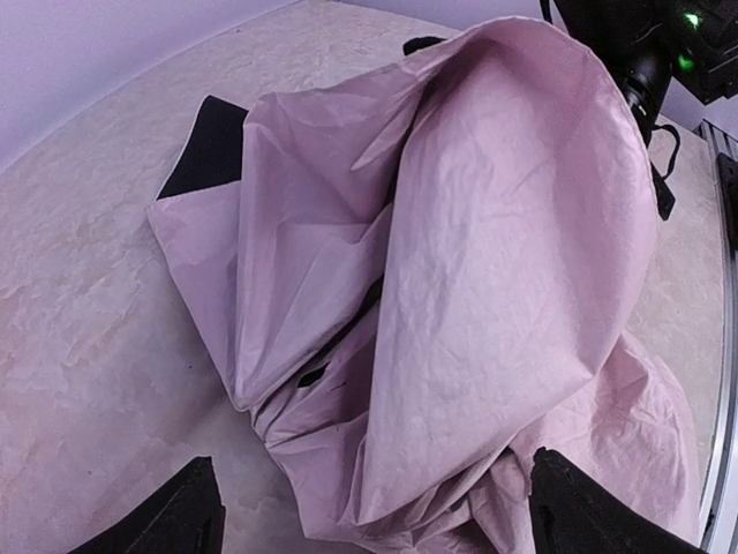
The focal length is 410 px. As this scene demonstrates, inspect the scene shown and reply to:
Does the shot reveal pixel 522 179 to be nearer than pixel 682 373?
Yes

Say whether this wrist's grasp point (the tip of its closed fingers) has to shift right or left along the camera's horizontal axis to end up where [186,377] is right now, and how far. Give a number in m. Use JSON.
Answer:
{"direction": "left", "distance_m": 0.106}

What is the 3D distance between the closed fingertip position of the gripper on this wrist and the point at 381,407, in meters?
0.024

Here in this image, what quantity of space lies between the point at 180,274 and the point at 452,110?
0.174 m

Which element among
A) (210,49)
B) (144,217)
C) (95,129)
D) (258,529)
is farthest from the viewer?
(210,49)

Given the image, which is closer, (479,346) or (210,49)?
(479,346)

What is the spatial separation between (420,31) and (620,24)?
427 millimetres

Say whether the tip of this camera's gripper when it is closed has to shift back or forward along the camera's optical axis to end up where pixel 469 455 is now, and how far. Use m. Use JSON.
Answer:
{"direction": "forward", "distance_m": 0.022}

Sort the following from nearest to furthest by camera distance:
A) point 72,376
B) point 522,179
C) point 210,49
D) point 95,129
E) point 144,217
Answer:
1. point 522,179
2. point 72,376
3. point 144,217
4. point 95,129
5. point 210,49

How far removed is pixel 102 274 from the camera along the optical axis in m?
0.252

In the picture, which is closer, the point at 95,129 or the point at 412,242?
the point at 412,242

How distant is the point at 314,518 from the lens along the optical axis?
13.7cm

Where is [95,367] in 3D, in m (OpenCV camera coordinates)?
(-0.172, 0.056, 0.210)

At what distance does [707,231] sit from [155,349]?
479 mm

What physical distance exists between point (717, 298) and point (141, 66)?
73.9 centimetres

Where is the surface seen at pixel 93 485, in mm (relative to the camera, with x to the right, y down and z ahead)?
(-152, 114, 168)

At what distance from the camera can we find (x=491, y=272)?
0.357 ft

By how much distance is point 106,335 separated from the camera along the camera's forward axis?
22.4 centimetres

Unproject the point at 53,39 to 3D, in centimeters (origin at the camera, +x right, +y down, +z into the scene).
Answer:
(-38.8, -29.2, 33.1)

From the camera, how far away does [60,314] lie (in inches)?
9.07

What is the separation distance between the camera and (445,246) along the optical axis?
0.108 metres

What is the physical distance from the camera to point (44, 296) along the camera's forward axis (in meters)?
0.238

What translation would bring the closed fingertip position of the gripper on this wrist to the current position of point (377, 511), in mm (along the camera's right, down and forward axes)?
(1, 25, 23)

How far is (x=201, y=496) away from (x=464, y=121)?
0.118m

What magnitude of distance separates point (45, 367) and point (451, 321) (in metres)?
0.261

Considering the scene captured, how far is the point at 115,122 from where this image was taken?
0.371 meters

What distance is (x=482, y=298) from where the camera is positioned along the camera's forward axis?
0.110m
